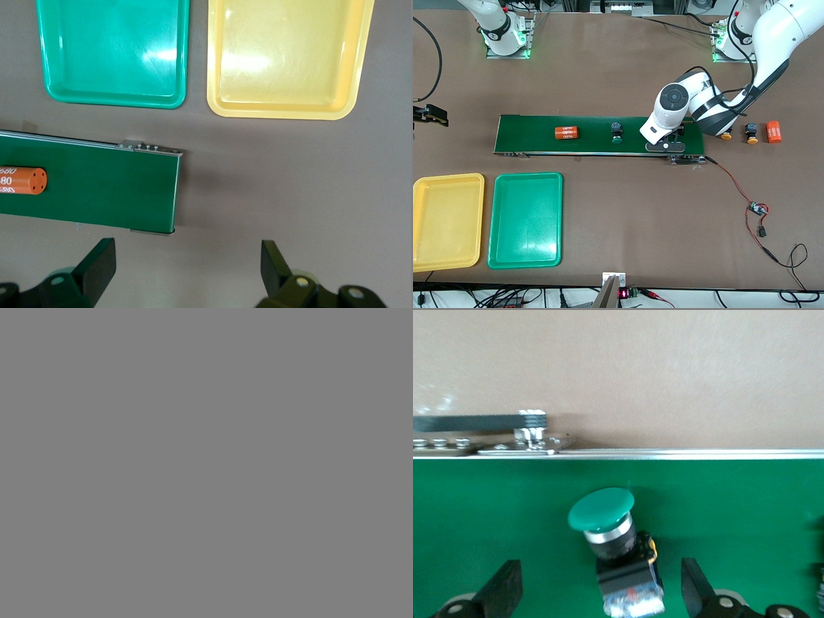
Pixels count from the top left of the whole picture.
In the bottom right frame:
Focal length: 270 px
What is the distance between the camera and the spot at (676, 543)? I need it in inches. 6.9 inches
What is the distance between the camera and the green-capped button at pixel (614, 550)? I need it in inches. 6.0 inches
What is the distance between the camera and the spot at (722, 411)? I need it in inches. 8.9 inches
What is the distance between the camera and the dark-green belt at pixel (478, 515)? I need it in inches. 7.0 inches
What is the distance between the camera and the spot at (504, 351)? I need it in inches. 8.7 inches
What is the distance between the camera and the spot at (592, 457)? I need it in inches. 6.5 inches
Is the spot at (776, 497) or is the spot at (426, 576) the farther one from the camera? The spot at (426, 576)
Less than 10 inches from the camera: is that where the spot at (467, 521) is? Yes
